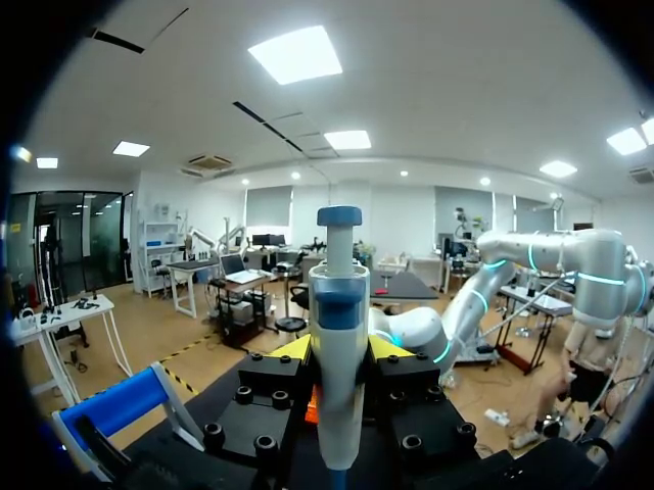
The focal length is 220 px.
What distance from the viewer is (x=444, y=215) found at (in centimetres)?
482.3

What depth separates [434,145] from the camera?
106.79 inches

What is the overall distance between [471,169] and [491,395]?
356.9cm

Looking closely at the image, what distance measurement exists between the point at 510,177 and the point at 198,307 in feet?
19.875

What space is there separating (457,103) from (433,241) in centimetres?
376.9

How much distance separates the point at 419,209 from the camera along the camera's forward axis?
194.32 inches

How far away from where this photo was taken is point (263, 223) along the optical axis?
19.022 feet

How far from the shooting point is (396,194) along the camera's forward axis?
5.019 metres

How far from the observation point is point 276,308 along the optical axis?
130.89 inches

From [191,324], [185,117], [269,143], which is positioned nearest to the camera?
[185,117]

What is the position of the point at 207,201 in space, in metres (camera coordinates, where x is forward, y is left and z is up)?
(4.830, 3.374, 1.404)

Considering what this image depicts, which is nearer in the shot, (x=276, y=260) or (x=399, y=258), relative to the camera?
(x=399, y=258)

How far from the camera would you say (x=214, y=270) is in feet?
15.457

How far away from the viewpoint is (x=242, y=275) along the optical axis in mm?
2218

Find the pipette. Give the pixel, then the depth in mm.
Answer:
[338, 337], 82 mm

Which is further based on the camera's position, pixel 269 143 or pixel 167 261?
pixel 167 261

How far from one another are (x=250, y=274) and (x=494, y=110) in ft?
10.651

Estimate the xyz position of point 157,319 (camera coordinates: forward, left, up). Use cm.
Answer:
(230.1, 266.3, -94.8)
